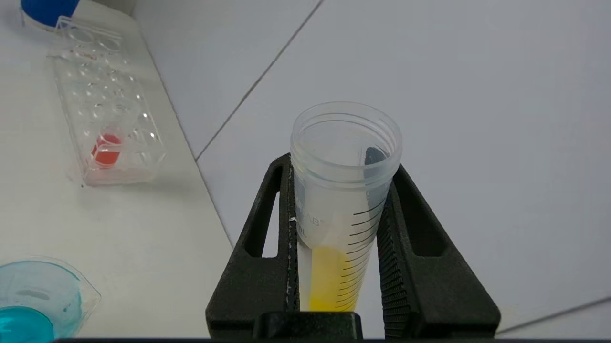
camera to the surface at x=517, y=97 distance pls
27.5 centimeters.
Of the surface at x=488, y=77 and the yellow-pigment test tube at x=340, y=210, which lies nearer to the camera?
The yellow-pigment test tube at x=340, y=210.
Roughly how far is the surface at x=514, y=246 from the yellow-pigment test tube at x=340, y=210 in the actual scene?
24.5 centimeters.
what is distance between the surface at x=556, y=194 and the surface at x=488, y=77
11.8 centimeters.
Please tell me the depth of the surface at x=531, y=126 as seen from the camera.
26.7 centimeters.
how far away is the surface at x=514, y=246 from the camera in this shot
27.0 centimeters.
Compared with the surface at x=390, y=81, is the surface at x=538, y=311 closer to the camera?
Yep.
What's the z-distance of the surface at x=556, y=194 from the camera?
25.3 centimeters.
